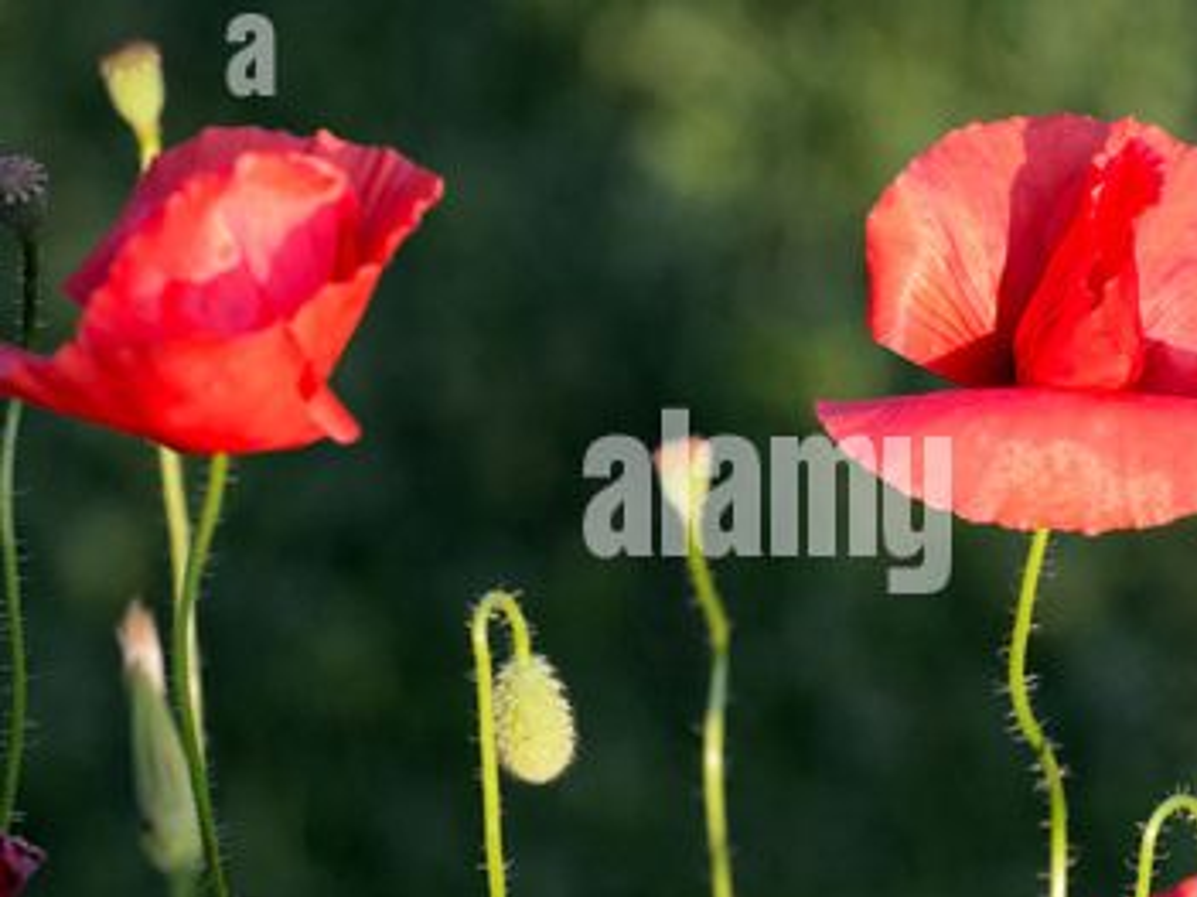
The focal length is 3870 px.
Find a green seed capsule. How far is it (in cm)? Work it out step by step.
Location: (533, 721)
Opposite edges: (526, 659), (543, 782)
Apparent span = √((543 − 526)² + (782 − 659)²) = 124 px
Actual span ≈ 1.9 cm
Depth = focal length × actual span ÷ apparent span = 3870 × 1.9 ÷ 124 = 59.3 cm
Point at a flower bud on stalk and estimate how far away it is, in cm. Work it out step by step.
Location: (158, 752)
Opposite edges: (134, 605), (179, 868)
Apparent span = √((179 − 134)² + (868 − 605)²) = 267 px
Actual span ≈ 4.2 cm
Depth = focal length × actual span ÷ apparent span = 3870 × 4.2 ÷ 267 = 60.9 cm
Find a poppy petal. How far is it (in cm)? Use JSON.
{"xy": [1069, 455], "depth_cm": 55.0}
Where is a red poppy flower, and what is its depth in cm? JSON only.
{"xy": [1082, 329], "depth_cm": 56.7}
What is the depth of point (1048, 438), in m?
0.55
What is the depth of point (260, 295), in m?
0.56
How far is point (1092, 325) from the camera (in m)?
0.56
